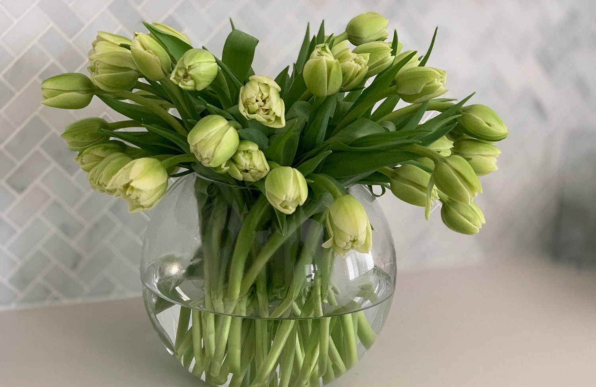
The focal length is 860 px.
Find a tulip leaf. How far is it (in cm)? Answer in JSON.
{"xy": [362, 161], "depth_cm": 84.6}
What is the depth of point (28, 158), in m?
1.15
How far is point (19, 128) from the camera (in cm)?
113.5
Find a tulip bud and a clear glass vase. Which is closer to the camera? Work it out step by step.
Tulip bud: at (348, 226), depth ≈ 78.7 cm
Clear glass vase: at (261, 286), depth ≈ 86.9 cm
Comparison: 78.7 < 86.9
Closer: tulip bud
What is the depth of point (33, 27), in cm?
111.6
